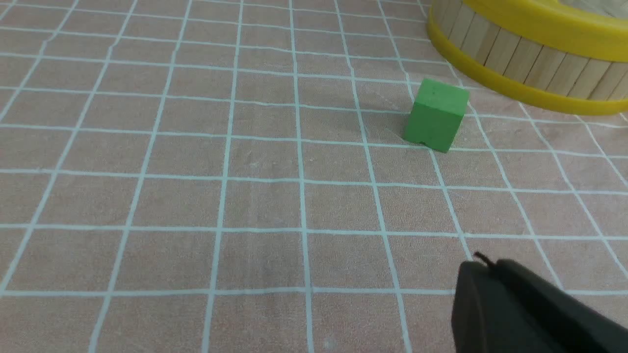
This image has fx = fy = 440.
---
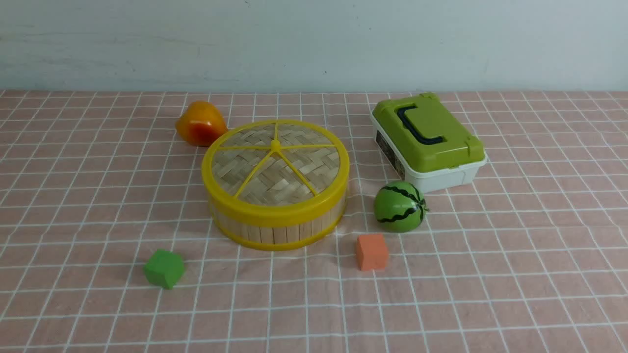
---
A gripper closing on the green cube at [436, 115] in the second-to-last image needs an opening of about 3.4 centimeters.
